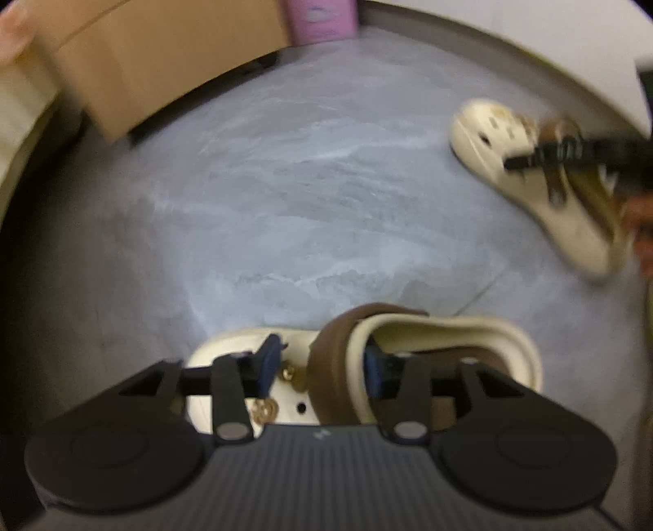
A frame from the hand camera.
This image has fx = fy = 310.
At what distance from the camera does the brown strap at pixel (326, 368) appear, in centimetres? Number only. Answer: 11.8
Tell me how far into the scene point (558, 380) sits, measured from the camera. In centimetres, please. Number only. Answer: 19.9
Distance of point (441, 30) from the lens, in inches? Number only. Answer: 17.5
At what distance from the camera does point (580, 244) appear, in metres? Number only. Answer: 0.212
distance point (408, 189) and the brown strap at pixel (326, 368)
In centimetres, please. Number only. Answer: 25.4
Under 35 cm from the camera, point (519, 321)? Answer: yes
